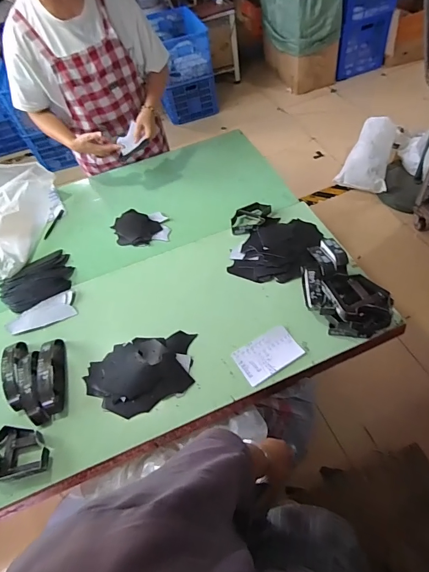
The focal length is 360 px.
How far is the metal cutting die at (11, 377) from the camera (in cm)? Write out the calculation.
Edge pixels: (22, 341), (13, 410)
True size ≈ 16.6 cm
Size in pixels = √((22 - 13)² + (410 - 341)²) = 70 px
Distance = focal length × true size / size in pixels = 360 × 16.6 / 70 = 85.4 cm
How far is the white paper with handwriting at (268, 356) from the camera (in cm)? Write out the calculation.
Edge pixels: (241, 372), (292, 337)
True size ≈ 15.4 cm
Size in pixels = √((292 - 241)² + (372 - 337)²) = 62 px
Distance = focal length × true size / size in pixels = 360 × 15.4 / 62 = 89.4 cm
